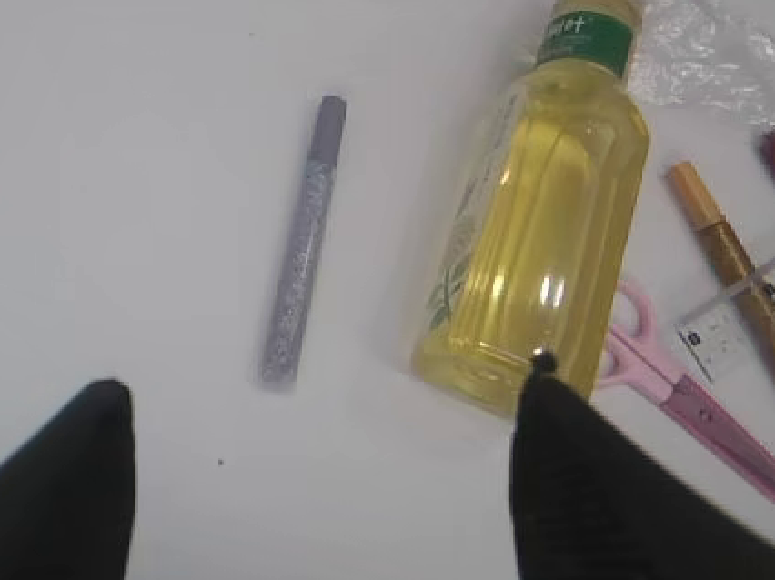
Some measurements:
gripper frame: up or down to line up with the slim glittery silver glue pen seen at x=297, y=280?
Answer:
In the end effector's frame, the vertical direction toward the slim glittery silver glue pen seen at x=297, y=280 is down.
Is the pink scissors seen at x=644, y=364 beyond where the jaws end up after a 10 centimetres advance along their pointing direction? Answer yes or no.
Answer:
Yes
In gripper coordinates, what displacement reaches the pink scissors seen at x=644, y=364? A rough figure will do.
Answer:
The fingertips will meet the pink scissors seen at x=644, y=364 after a gripper-frame move of 14 centimetres to the right, 12 centimetres down and 23 centimetres forward.
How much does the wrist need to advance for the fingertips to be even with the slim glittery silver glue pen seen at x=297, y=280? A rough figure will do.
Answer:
For the fingertips to be even with the slim glittery silver glue pen seen at x=297, y=280, the arm must advance 22 centimetres.
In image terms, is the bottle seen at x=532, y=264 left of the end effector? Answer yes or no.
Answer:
No
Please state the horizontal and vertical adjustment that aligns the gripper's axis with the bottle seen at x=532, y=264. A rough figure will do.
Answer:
Aligning the claw with the bottle seen at x=532, y=264 in the gripper's frame takes 8 centimetres to the right and 6 centimetres down.
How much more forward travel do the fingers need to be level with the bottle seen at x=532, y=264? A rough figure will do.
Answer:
The axial distance from the jaws to the bottle seen at x=532, y=264 is 20 centimetres.
